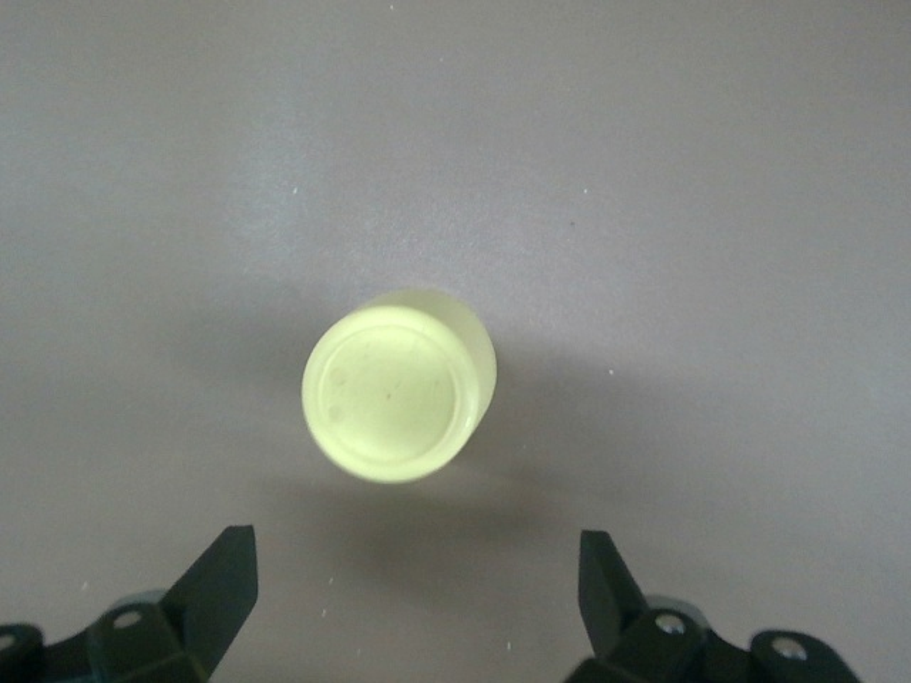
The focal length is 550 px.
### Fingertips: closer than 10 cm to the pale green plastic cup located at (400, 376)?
yes

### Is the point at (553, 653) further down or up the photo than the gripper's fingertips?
down

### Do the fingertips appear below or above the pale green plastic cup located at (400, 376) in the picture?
below

